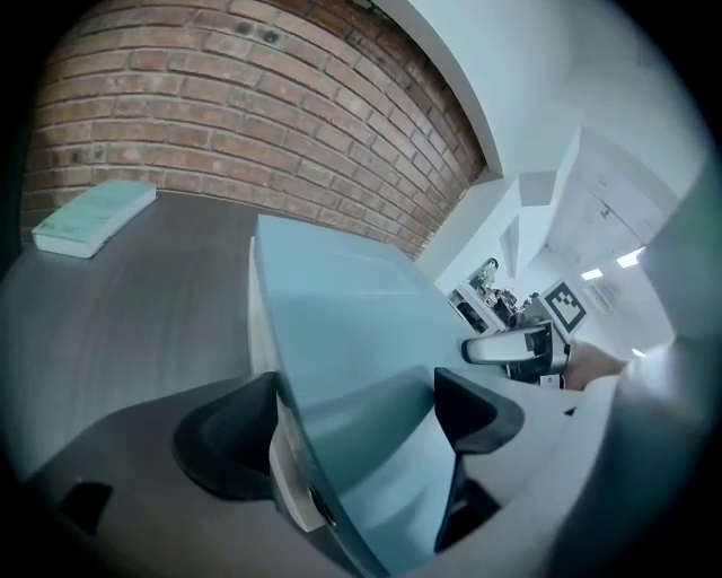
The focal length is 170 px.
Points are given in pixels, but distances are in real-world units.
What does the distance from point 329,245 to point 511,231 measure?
2.10 meters

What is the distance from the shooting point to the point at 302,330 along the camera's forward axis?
8.9cm

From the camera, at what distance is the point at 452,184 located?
2.353 ft

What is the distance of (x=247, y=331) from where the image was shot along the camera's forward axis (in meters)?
0.18

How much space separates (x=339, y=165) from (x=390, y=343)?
1.825 ft

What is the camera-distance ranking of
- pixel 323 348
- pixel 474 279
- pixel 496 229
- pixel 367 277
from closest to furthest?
pixel 323 348
pixel 367 277
pixel 496 229
pixel 474 279

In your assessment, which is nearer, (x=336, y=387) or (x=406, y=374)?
(x=336, y=387)

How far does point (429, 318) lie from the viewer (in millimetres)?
139

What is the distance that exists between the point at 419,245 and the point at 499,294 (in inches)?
40.77

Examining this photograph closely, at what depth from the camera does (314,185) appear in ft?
1.56

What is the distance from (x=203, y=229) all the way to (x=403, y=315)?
0.39 m

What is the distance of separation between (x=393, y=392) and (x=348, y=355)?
3.3 cm

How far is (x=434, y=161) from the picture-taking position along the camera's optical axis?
0.58m

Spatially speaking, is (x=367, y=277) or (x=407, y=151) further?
(x=407, y=151)

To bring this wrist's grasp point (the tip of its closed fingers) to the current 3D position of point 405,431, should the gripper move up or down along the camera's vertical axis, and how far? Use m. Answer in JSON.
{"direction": "down", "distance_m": 0.018}

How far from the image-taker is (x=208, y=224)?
0.28 metres

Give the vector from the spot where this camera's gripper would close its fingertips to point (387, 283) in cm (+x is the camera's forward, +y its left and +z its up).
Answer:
(3.5, -1.8, 5.9)

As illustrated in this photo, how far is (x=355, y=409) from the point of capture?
0.07 metres

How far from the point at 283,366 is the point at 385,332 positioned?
2.60 inches

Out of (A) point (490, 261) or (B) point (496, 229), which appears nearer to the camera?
(B) point (496, 229)

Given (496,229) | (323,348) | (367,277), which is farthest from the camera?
(496,229)

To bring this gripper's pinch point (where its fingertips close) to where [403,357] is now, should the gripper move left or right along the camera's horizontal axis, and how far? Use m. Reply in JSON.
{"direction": "right", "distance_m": 0.022}

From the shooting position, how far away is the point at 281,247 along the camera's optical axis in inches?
4.65

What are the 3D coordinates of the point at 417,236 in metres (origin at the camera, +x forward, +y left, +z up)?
(0.892, -0.340, 0.298)

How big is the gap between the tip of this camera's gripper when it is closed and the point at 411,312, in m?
0.06

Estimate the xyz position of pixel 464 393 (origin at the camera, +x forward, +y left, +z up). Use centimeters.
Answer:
(6.3, -4.9, -4.7)

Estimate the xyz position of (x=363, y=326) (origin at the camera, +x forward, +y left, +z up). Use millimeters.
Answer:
(107, -4, -23)
